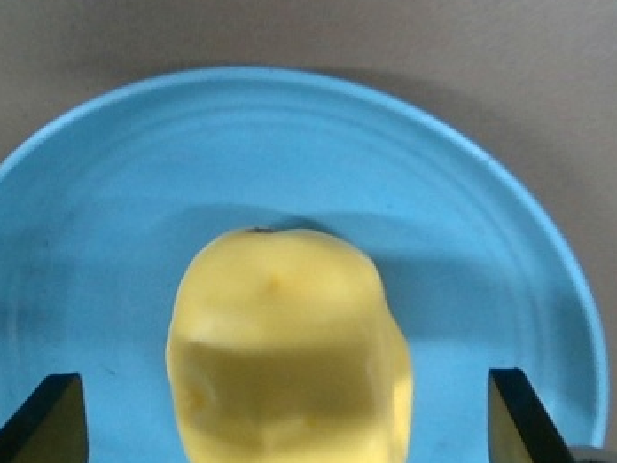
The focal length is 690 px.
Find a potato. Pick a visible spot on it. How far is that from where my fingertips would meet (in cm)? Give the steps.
Where the fingertips would meet: pixel (289, 396), depth ~ 16.4 cm
Potato: pixel (289, 410), depth ~ 16.9 cm
Ahead = object depth - fingertip depth = 16.9 - 16.4 = 0.5 cm
Right of the fingertips ~ 0.0 cm
Down from the fingertips ~ 0.5 cm
Distance = sqrt(ahead**2 + right**2 + down**2) = sqrt(0.5**2 + 0.0**2 + 0.5**2) = 0.7 cm
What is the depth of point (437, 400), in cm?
21.4
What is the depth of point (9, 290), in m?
0.213
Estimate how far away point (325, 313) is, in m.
0.177
